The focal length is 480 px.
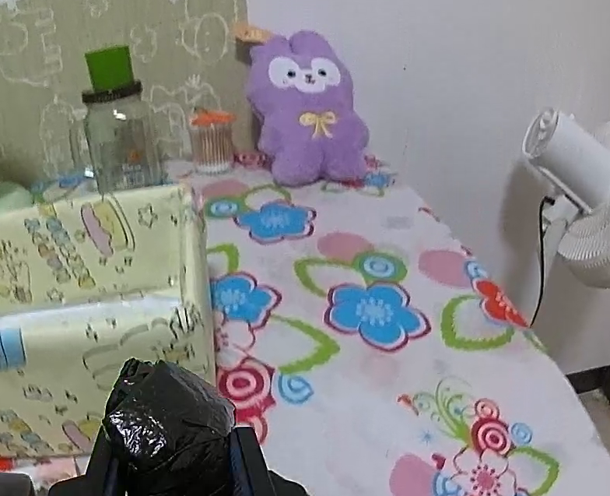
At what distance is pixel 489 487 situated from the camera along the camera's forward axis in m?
0.230

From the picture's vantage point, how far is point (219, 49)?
62.5 cm

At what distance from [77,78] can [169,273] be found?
16.42 inches

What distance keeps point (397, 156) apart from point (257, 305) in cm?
47.6

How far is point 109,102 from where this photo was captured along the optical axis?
1.595 feet

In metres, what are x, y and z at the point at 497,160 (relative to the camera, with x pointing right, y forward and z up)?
(0.349, 0.800, 0.160)

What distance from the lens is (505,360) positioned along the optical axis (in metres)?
0.319

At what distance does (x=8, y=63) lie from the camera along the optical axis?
1.810 feet

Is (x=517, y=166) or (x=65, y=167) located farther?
(x=517, y=166)

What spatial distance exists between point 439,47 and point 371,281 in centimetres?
47.4

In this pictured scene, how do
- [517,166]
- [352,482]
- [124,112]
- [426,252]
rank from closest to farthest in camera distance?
[352,482], [426,252], [124,112], [517,166]

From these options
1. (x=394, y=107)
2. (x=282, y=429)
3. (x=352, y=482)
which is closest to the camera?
(x=352, y=482)

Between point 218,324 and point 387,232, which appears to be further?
point 387,232

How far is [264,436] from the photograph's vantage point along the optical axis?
0.259 metres

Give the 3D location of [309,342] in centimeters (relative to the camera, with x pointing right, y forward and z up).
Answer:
(0.4, 33.0, -6.5)

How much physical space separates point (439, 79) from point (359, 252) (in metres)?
0.420

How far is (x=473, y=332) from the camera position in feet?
1.134

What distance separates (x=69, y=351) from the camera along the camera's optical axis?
0.628 feet

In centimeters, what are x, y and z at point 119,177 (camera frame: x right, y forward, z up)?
(-21.1, 52.5, 8.7)

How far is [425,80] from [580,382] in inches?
39.62

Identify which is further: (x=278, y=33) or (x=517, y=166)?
(x=517, y=166)

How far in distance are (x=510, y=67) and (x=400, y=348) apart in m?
0.619

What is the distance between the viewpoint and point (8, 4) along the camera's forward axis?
0.512 metres
